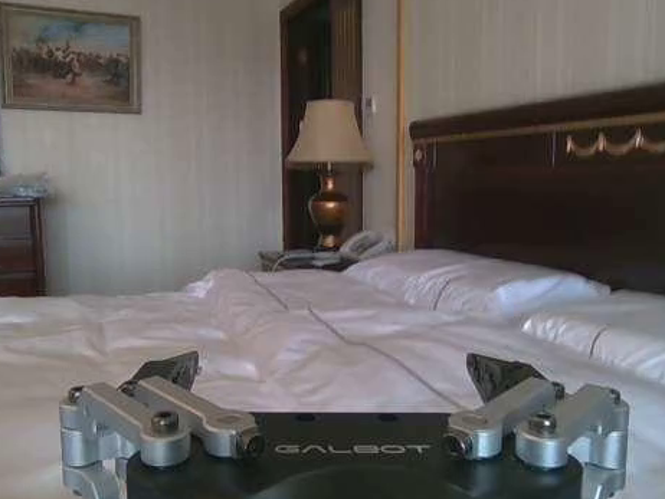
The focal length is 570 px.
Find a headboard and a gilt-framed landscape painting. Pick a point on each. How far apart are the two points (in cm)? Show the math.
Headboard: at (634, 187), depth: about 147.5 cm
Gilt-framed landscape painting: at (68, 58), depth: about 346.8 cm
Offset across the image: about 252.1 cm
Depth offset = 346.8 - 147.5 = 199.3 cm
Distance = sqrt(offset across the image^2 + depth offset^2) = sqrt(252.1^2 + 199.3^2) = 321.4 cm
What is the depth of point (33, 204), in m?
3.028
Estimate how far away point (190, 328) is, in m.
1.364
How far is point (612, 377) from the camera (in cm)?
80.7
